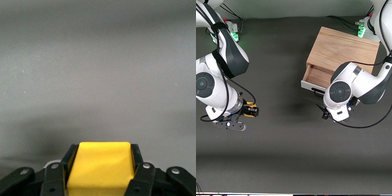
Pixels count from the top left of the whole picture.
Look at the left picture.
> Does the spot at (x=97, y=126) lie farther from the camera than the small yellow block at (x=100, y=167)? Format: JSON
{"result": true}
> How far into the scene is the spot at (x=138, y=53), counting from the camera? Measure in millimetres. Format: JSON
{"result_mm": 374}
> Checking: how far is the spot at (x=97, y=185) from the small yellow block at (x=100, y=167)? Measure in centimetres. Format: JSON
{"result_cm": 1.5}
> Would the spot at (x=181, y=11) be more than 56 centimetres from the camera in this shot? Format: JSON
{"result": false}
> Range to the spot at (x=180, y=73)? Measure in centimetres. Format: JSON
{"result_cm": 36.7}
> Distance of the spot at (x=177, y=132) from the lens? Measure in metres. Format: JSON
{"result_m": 0.395}
